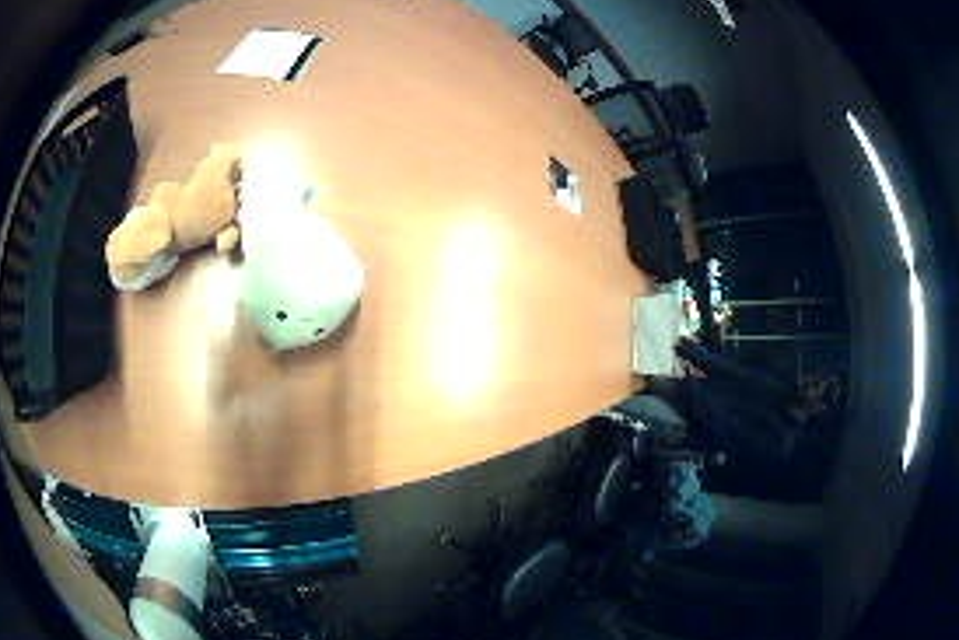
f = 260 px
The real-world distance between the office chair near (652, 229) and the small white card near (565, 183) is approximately 50 centimetres.
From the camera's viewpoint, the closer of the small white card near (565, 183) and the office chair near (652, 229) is the small white card.
